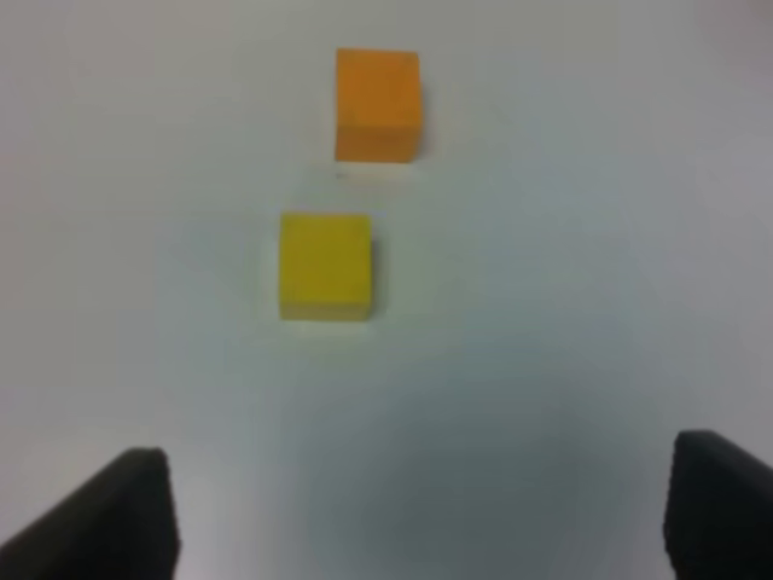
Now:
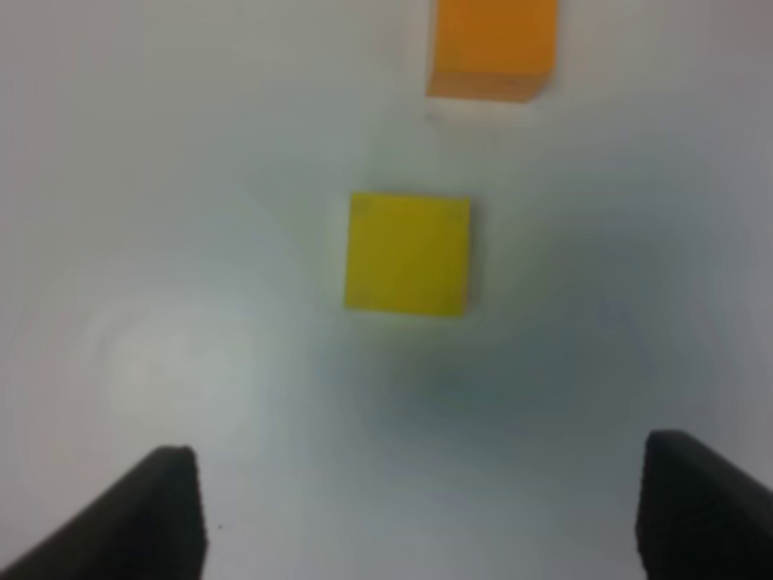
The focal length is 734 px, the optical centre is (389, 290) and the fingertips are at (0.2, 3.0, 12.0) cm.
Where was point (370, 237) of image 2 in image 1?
[296, 245]
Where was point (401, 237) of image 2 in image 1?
[320, 244]
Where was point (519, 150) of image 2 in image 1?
[407, 197]
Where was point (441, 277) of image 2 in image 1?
[352, 271]
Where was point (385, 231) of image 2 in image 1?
[308, 240]
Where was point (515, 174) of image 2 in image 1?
[405, 213]
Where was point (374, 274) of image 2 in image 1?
[301, 272]
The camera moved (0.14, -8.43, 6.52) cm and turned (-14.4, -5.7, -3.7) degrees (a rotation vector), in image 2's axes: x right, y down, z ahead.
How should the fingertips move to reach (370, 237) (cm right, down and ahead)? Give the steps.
Match in image 1: (296, 245)
Lens distortion: small
Corrected for the turn = (296, 245) rotated by (14.4, 5.7, 3.7) degrees = (376, 50)
Disparity in y = 50 - 237 = -187 px
Pixels from centre = 50 - 290 = -240 px
Depth = (focal length * move down - pixels from centre * move ahead) / disparity = (734 * (-8.43) - (-240) * 6.52) / (-187) = (-6187.62 - (-1564.8)) / (-187) = -4622.82 / (-187) = 24.7 cm
Right of the camera = (x - centre x) * depth / focal length = (370 - 389) * 24.7 / 734 = -0.6 cm
Down from the camera = (y - centre y) * depth / focal length = (237 - 290) * 24.7 / 734 = -1.8 cm
From the fingertips = (right, down, depth) - fingertips = (-0.6, -1.8, 24.7) - (0.2, 3.0, 12.0) = (-0.8, -4.8, 12.7) cm
Would closing now pinch that exact spot? no
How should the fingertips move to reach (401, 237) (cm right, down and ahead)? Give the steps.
Match in image 1: (320, 244)
Lens distortion: small
Corrected for the turn = (320, 244) rotated by (14.4, 5.7, 3.7) degrees = (401, 50)
Disparity in y = 50 - 237 = -187 px
Pixels from centre = 50 - 290 = -240 px
Depth = (focal length * move down - pixels from centre * move ahead) / disparity = (734 * (-8.43) - (-240) * 6.52) / (-187) = (-6187.62 - (-1564.8)) / (-187) = -4622.82 / (-187) = 24.7 cm
Right of the camera = (x - centre x) * depth / focal length = (401 - 389) * 24.7 / 734 = 0.4 cm
Down from the camera = (y - centre y) * depth / focal length = (237 - 290) * 24.7 / 734 = -1.8 cm
From the fingertips = (right, down, depth) - fingertips = (0.4, -1.8, 24.7) - (0.2, 3.0, 12.0) = (0.2, -4.8, 12.7) cm
Would closing now pinch that exact spot? no
